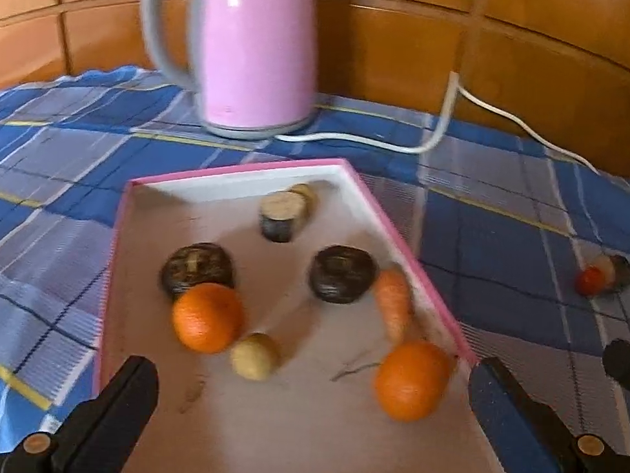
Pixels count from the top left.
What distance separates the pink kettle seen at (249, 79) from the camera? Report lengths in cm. Approximately 38.3 cm.
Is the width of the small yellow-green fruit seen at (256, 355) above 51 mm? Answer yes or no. No.
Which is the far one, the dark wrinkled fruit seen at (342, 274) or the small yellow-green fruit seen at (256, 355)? The dark wrinkled fruit.
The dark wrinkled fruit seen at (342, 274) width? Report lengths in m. Approximately 0.039 m.
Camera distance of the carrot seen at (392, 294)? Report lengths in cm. Approximately 23.5 cm.
